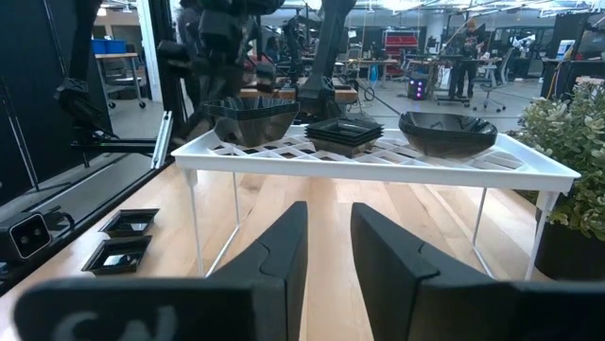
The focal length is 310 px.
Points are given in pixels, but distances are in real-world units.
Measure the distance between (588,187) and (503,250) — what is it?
13.4 cm

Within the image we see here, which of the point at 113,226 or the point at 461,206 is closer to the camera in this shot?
the point at 113,226

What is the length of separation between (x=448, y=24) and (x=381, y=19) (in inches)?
32.16

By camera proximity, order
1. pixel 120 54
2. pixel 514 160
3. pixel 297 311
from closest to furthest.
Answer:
pixel 297 311 → pixel 514 160 → pixel 120 54

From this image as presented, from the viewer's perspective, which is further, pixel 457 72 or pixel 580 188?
pixel 457 72

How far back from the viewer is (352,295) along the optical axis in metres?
0.328

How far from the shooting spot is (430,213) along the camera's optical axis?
0.493 metres

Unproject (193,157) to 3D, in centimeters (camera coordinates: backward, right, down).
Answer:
(-29.2, -10.4, -1.3)

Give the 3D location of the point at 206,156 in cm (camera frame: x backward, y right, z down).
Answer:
(-28.9, -9.1, -1.4)

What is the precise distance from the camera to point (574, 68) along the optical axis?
3.168 meters

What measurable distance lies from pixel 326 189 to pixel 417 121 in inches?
10.61

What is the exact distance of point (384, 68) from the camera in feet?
12.866

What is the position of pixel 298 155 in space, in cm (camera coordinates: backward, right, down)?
(-31.0, -0.5, -1.6)

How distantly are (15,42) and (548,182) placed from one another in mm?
1776

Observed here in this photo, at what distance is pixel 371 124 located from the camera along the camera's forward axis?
34.5 centimetres

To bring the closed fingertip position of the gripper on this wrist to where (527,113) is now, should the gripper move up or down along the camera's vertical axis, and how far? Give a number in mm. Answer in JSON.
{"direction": "up", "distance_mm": 88}

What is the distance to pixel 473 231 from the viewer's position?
0.443m

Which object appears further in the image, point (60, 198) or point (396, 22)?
point (396, 22)

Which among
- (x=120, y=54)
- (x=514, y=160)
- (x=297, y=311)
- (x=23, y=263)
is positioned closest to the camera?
(x=297, y=311)

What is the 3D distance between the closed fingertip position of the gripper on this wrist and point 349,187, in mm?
486

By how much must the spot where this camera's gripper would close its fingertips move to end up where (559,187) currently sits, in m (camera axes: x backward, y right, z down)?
(-0.145, 0.203, -0.006)

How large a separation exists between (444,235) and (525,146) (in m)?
0.165

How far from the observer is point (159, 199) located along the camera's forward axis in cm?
53.3

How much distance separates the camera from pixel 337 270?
364 mm

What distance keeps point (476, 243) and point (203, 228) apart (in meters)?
0.382

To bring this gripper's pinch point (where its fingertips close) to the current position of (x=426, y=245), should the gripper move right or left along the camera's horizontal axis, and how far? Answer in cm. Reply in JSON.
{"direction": "right", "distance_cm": 1.9}

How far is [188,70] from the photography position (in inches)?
19.97
